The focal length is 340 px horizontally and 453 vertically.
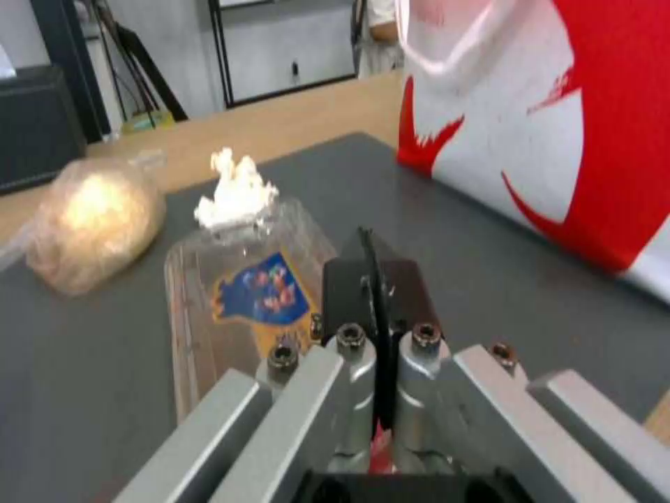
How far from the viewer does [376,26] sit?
185.1 centimetres

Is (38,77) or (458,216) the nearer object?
(458,216)

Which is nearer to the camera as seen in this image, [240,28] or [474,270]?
[474,270]

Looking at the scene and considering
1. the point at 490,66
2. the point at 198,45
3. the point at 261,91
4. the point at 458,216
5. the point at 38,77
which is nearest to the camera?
the point at 490,66

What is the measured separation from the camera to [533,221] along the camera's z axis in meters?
0.276

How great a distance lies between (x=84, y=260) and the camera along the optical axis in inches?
10.29

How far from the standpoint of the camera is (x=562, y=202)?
243 millimetres

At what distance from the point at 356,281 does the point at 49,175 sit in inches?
19.94

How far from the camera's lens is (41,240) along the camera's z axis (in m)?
0.262

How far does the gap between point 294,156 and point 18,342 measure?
0.307 metres

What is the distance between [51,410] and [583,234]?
354 mm

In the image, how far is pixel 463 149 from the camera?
0.301m

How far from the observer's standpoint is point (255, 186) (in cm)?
33.8

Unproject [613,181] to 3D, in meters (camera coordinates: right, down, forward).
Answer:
(0.177, -0.035, 0.213)

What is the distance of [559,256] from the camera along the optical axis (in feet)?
0.863

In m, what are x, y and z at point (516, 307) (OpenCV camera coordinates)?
(0.123, 0.027, 0.229)

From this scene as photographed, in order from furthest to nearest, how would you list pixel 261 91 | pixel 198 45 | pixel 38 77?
1. pixel 261 91
2. pixel 198 45
3. pixel 38 77

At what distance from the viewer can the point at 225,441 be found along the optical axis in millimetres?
68

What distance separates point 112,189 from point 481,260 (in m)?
0.305

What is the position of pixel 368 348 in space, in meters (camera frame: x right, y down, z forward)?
(0.009, 0.019, 0.092)

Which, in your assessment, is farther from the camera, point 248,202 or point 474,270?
point 248,202

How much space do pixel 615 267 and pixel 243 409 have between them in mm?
271

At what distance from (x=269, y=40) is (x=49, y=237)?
3.189 metres
